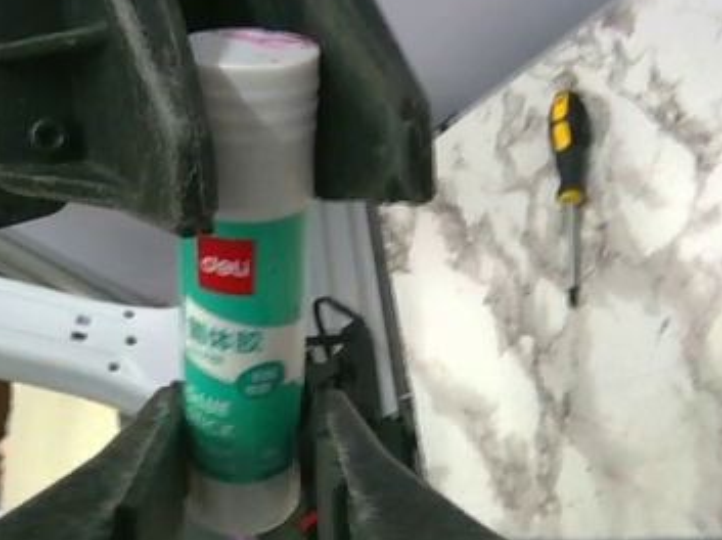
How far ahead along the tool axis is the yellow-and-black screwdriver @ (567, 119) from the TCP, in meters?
0.345
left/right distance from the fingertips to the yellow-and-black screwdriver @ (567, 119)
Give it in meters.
0.188 right
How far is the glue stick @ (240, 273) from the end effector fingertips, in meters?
0.044
